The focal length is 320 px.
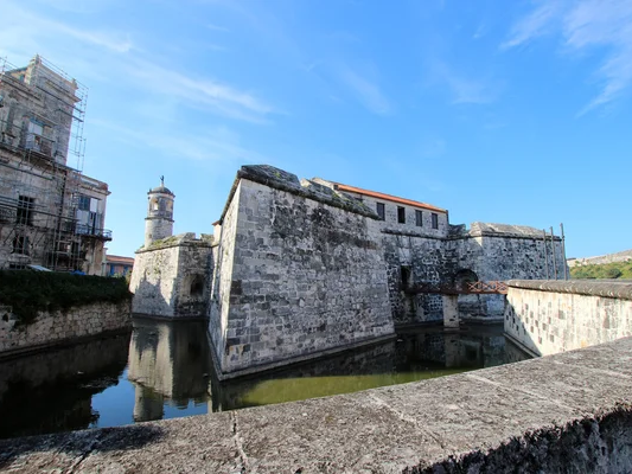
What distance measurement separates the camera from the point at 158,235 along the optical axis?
2446 centimetres

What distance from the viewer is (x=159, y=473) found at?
92cm

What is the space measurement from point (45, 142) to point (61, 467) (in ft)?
73.3

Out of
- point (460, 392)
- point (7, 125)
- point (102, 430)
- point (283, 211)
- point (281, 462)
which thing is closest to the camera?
point (281, 462)

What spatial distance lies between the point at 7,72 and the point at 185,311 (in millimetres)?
15702

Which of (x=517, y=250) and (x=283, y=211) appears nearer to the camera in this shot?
(x=283, y=211)

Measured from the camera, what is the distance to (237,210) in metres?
8.11

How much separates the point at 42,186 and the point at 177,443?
20.7m

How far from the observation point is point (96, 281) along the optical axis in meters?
12.9

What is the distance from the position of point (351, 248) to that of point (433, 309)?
901 centimetres

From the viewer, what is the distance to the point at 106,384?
7.28 m

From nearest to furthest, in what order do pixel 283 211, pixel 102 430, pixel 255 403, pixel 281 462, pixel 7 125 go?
pixel 281 462 → pixel 102 430 → pixel 255 403 → pixel 283 211 → pixel 7 125

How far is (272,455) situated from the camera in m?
0.97

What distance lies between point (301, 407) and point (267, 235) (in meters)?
7.36

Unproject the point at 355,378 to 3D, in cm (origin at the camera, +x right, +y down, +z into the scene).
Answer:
(94, 338, 757)

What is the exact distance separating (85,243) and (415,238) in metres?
19.2

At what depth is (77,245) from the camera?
17913 mm

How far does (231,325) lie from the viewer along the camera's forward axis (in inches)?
292

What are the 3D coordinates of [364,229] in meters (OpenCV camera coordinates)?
(1.95, -0.30, 12.67)

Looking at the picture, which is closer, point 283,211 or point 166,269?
point 283,211

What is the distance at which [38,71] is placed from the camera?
58.3 ft

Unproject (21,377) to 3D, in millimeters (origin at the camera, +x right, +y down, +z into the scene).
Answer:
(-6767, 3237, 7402)
